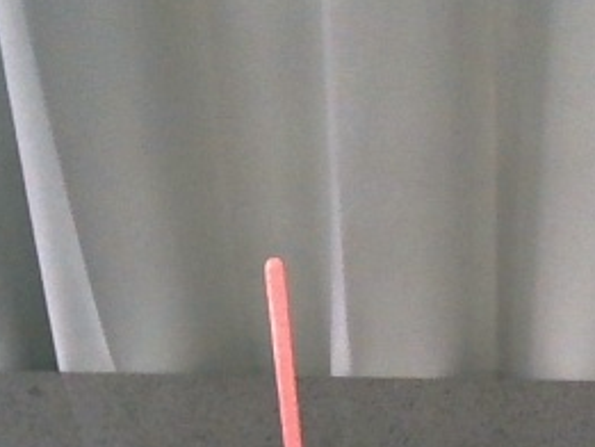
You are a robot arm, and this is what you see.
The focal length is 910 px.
Point (498, 153): less than 0.32 m from camera?
No
Checking: how far is point (388, 379) from my camera right now? I need it in m. Number only.
0.633
Estimate the distance between the camera and point (343, 51). I need it in m. Number only.
0.533
How far away does point (153, 249) sit from the point where this was shot? I need it in m. Number only.
0.630
Estimate how far from the lens point (507, 306) is. I need it in m. Number only.
0.630
